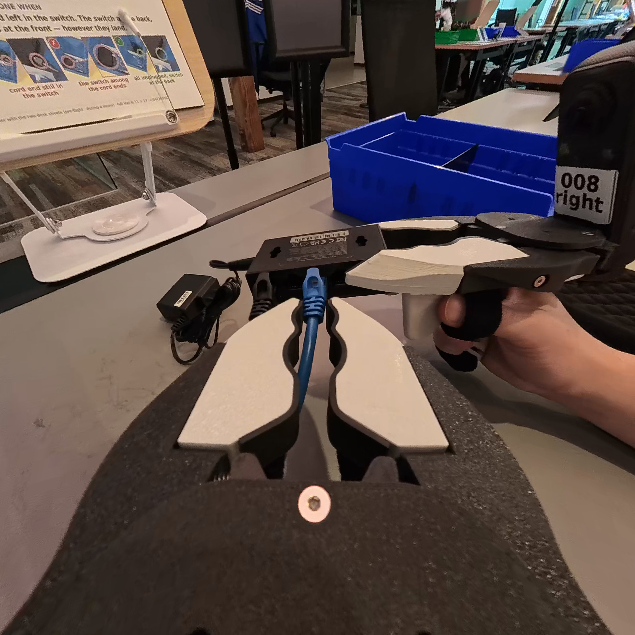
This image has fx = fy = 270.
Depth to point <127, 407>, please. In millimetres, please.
217 millimetres
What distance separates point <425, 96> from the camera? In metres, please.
1.163 metres
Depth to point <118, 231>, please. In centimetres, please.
38.4 centimetres
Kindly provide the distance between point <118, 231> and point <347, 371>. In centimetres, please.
44.4 centimetres
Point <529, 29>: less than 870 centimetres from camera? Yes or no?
yes
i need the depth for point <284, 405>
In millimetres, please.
73 millimetres
